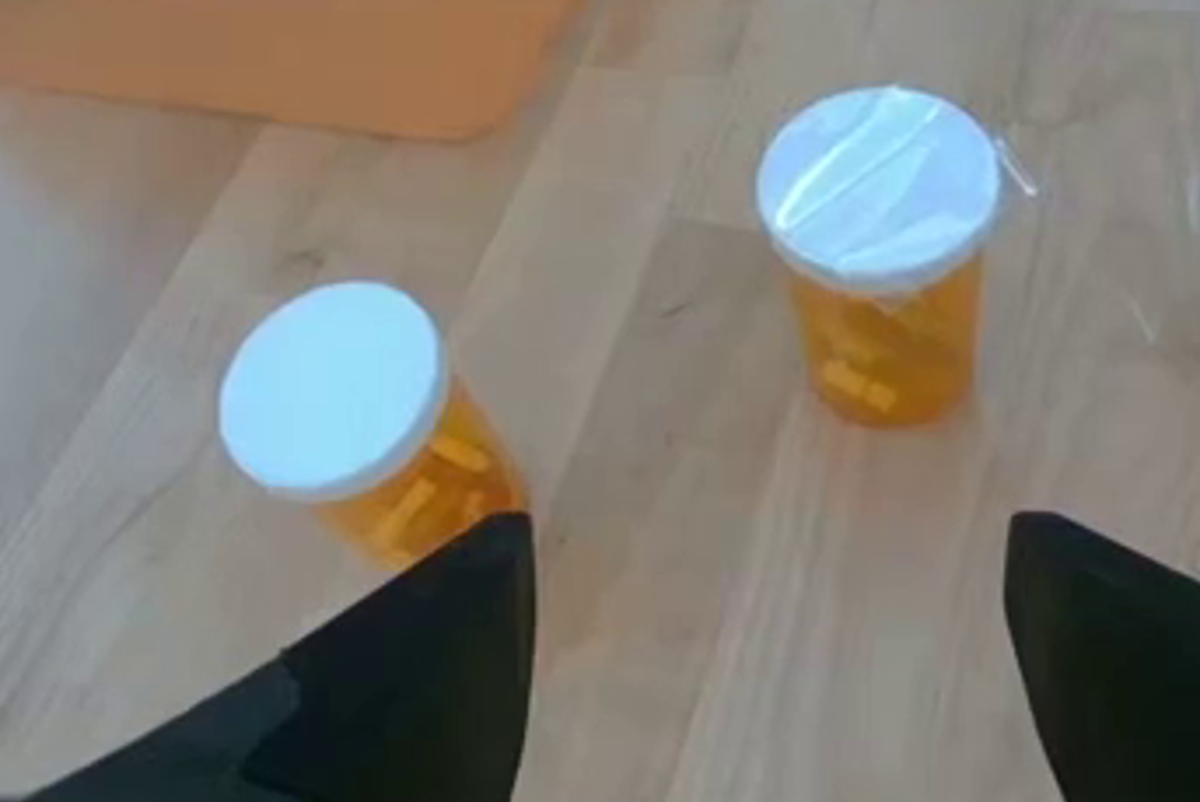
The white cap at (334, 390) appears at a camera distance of 8.3 in.
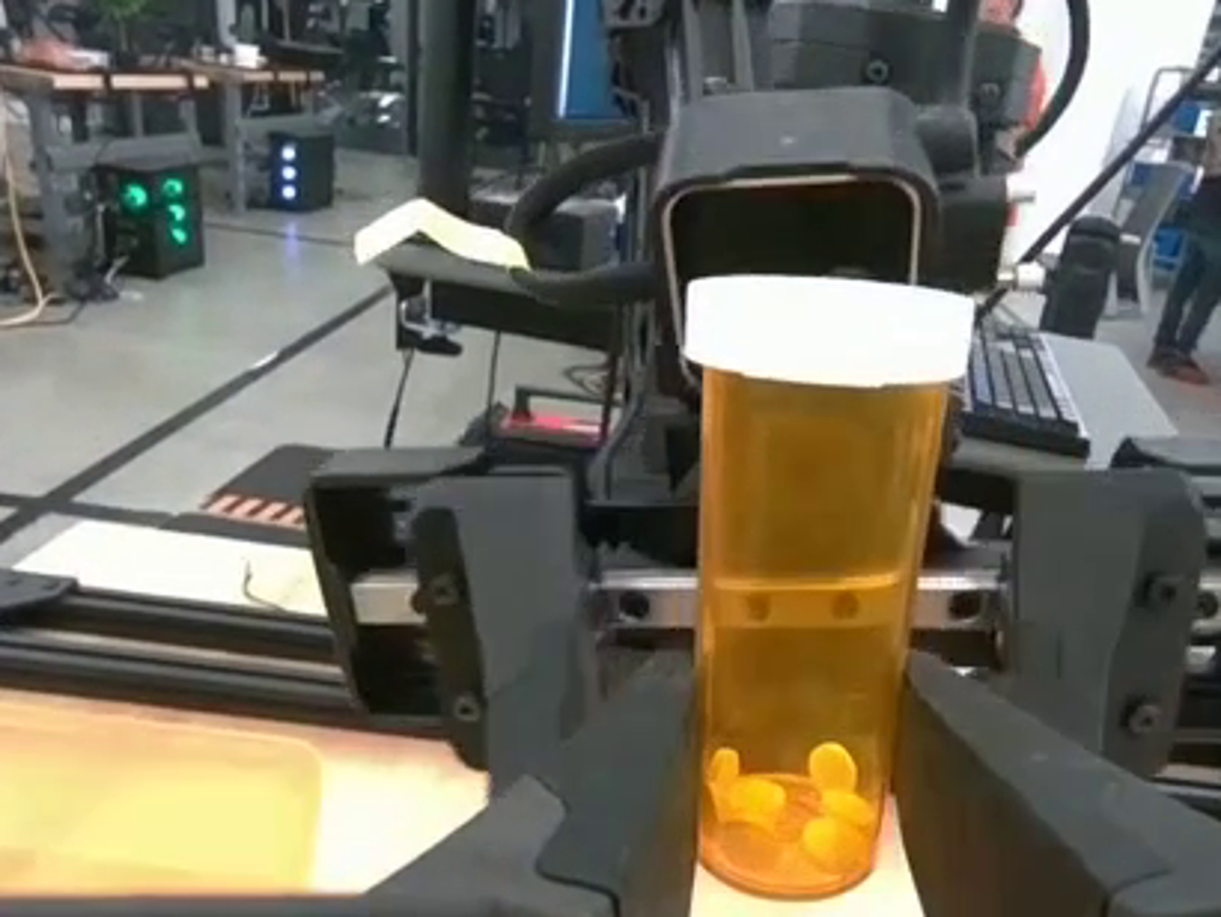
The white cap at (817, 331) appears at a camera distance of 3.1 in.
